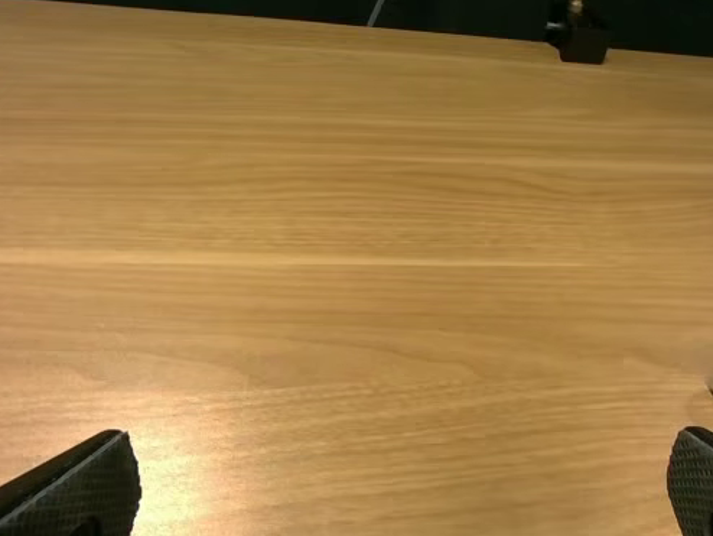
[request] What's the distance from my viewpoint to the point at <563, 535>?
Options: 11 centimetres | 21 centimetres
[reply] 21 centimetres
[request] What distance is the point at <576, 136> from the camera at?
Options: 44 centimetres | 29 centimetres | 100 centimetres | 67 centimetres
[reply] 44 centimetres
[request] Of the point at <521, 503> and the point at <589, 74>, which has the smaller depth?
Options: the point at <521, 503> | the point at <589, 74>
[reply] the point at <521, 503>
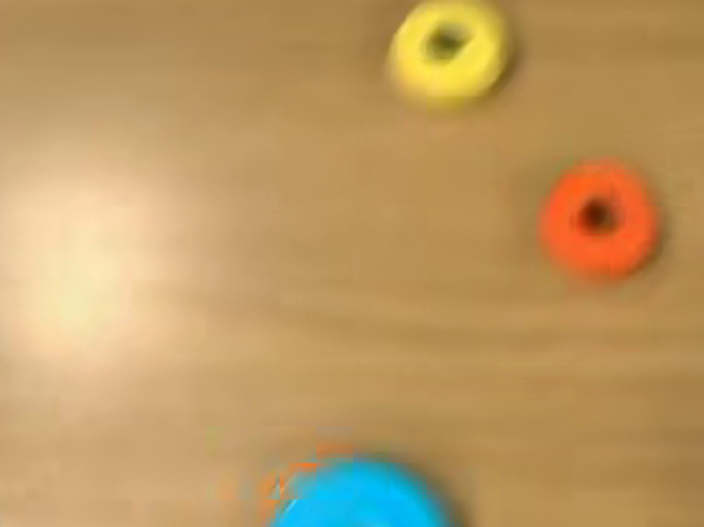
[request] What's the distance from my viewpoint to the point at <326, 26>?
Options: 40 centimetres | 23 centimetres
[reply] 40 centimetres
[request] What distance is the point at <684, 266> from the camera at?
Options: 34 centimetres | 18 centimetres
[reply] 34 centimetres
